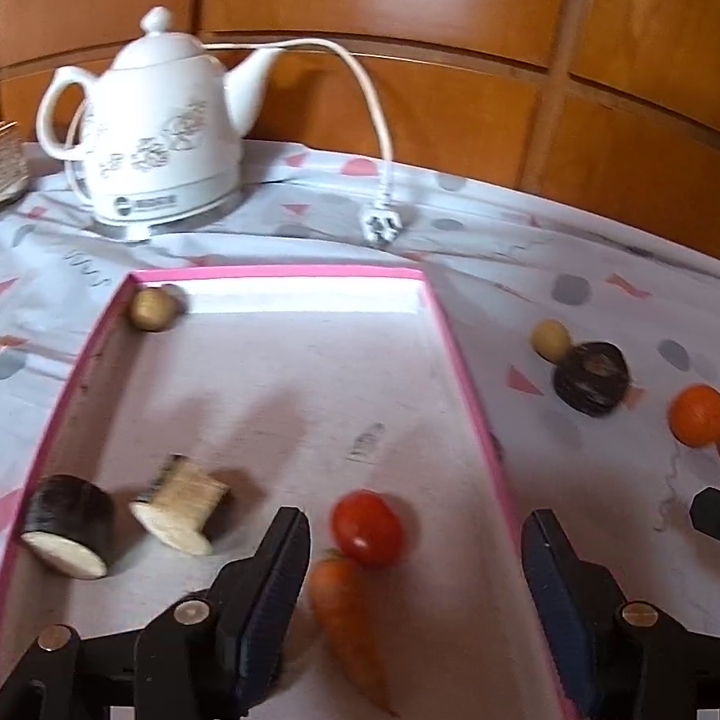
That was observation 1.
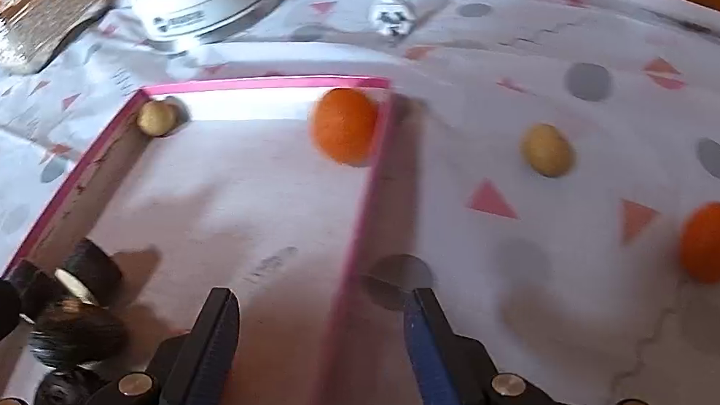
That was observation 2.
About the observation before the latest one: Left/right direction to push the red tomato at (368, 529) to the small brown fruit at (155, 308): left.
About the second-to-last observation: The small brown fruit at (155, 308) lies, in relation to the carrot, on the left side of it in the image.
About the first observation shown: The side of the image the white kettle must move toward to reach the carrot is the right.
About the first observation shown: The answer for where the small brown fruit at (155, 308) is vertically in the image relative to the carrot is up.
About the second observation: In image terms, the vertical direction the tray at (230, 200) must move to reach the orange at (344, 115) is up.
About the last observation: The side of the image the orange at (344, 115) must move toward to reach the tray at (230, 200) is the left.
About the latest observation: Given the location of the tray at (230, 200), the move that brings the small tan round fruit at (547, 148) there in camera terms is 6.6 inches to the left, 1.1 inches down and 1.4 inches forward.
